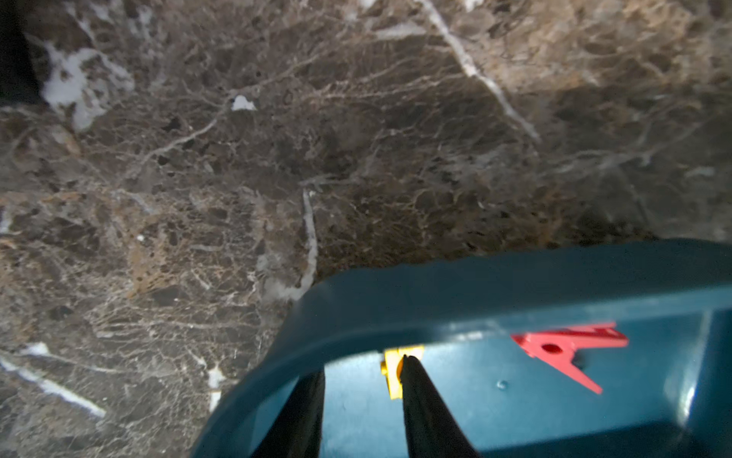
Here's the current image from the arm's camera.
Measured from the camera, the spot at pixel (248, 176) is eleven centimetres away.
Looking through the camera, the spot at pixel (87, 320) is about twelve centimetres away.
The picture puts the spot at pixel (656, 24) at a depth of eleven centimetres.
